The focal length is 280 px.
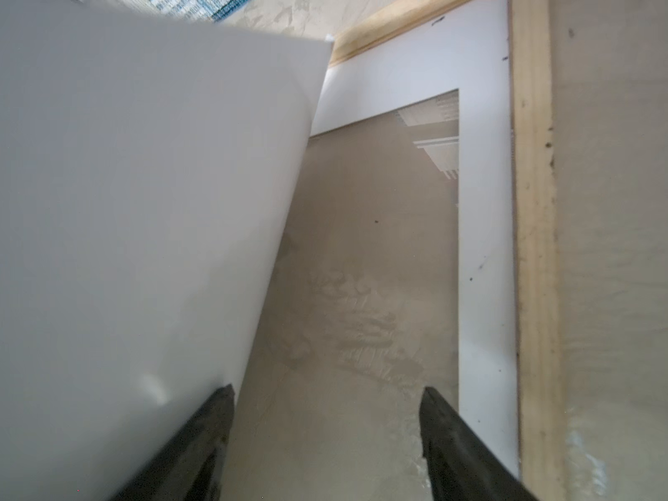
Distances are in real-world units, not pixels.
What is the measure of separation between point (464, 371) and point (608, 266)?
7.8 centimetres

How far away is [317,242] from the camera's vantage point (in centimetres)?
21.7

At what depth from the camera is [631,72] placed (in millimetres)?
132

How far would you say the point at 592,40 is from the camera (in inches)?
5.58

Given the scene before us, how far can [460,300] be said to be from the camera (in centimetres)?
15.7

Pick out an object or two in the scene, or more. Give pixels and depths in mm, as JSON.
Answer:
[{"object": "white mat", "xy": [485, 260], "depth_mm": 153}]

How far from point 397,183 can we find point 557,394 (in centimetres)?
12.9

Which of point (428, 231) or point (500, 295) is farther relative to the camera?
point (428, 231)

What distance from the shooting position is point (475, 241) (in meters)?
0.16

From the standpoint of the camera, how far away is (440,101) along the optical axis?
178mm

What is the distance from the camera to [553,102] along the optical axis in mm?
147

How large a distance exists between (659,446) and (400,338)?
107mm

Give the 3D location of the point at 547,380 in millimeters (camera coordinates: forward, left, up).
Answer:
(122, -90, -51)

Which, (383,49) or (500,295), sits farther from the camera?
(383,49)

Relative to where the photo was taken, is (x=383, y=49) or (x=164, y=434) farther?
(x=383, y=49)

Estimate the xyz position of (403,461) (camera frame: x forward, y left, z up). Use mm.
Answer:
(162, -39, -112)

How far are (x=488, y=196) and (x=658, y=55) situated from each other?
85 millimetres

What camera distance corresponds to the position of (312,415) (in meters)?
0.20
